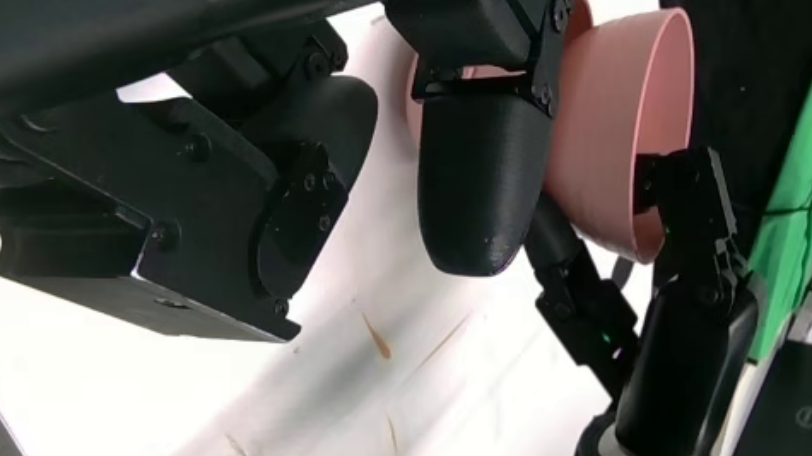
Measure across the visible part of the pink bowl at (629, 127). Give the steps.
Real span ≈ 10.3 cm
Edge pixels: (603, 246), (639, 15)
Span in pixels = sqrt((639 - 603)^2 + (246 - 15)^2) = 234 px
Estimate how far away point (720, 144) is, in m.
1.04
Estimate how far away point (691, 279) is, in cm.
25.5
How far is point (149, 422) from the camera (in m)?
0.27
